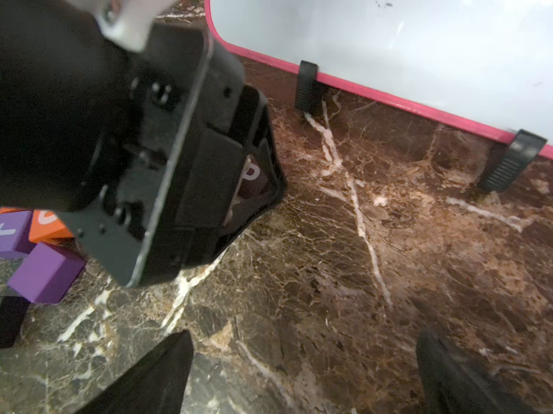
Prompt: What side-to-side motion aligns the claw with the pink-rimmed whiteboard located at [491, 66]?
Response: 104 millimeters right, roughly.

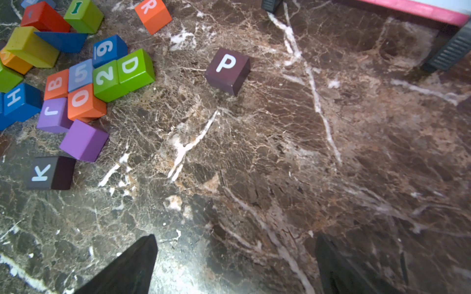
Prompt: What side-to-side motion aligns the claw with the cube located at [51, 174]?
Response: 167 millimeters left, roughly.

